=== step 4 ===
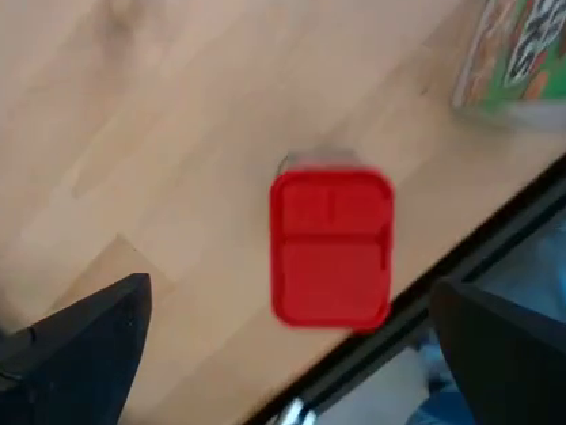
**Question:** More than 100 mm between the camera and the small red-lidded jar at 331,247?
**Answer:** Yes

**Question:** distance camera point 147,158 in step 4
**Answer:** Approx. 247 mm

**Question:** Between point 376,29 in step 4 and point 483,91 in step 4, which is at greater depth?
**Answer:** Point 376,29 in step 4

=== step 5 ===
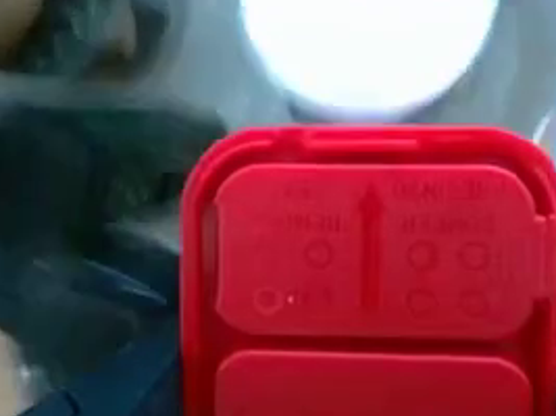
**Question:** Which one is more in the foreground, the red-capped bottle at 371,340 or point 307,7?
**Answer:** The red-capped bottle at 371,340

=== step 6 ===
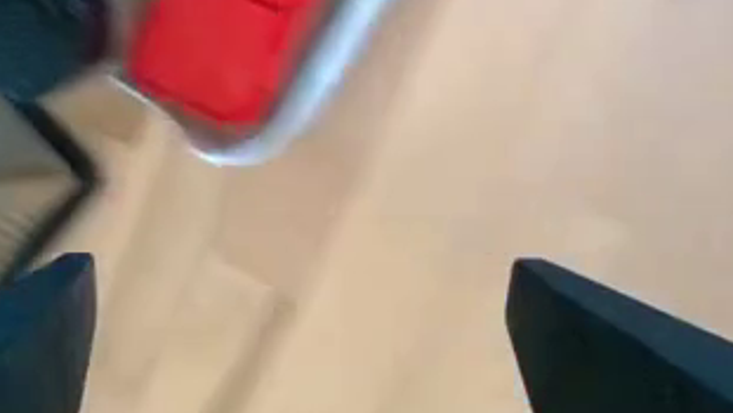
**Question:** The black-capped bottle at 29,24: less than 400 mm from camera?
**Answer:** Yes

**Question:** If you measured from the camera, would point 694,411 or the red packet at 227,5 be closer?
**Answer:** Point 694,411

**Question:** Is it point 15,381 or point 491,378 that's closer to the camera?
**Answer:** Point 15,381

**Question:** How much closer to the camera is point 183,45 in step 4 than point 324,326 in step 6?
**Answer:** 83 mm

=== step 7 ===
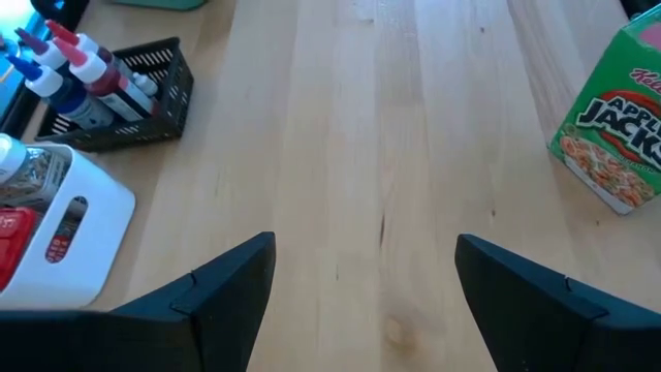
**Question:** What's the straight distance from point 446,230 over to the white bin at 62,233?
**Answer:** Approx. 320 mm

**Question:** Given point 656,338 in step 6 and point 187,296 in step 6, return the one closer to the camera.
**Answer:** Point 656,338 in step 6

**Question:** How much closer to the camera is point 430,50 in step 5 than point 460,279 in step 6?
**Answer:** 195 mm

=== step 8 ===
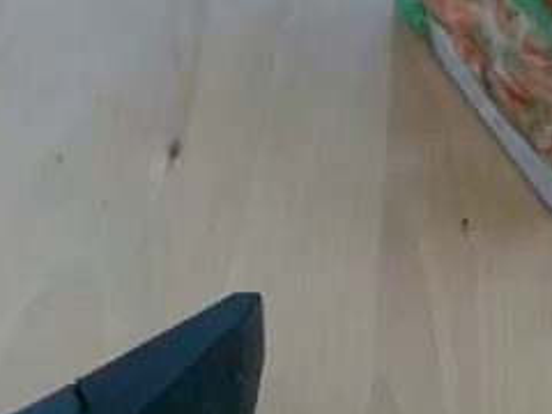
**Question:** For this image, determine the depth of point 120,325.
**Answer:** Approx. 166 mm

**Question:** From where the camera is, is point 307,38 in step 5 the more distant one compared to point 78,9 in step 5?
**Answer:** No

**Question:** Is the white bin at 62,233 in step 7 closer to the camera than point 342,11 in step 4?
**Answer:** No

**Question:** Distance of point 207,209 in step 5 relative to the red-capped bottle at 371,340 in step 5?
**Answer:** Approx. 25 mm

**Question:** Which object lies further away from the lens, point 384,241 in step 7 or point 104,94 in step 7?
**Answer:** Point 104,94 in step 7

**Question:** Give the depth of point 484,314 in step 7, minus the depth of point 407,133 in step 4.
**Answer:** -155 mm

